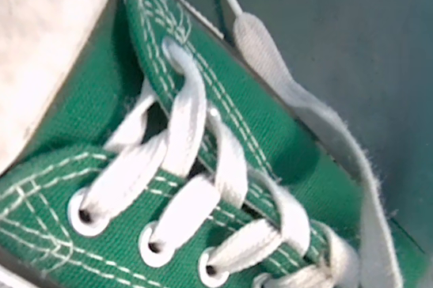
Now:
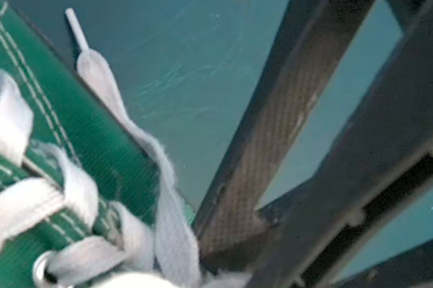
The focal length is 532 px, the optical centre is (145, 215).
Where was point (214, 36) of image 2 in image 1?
out of view
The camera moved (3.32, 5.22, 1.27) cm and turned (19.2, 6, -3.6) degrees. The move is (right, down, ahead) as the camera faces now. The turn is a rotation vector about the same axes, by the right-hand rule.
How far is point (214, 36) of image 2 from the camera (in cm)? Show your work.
Same point in image 1: out of view, so can't triangulate
Depth ≈ 22.5 cm
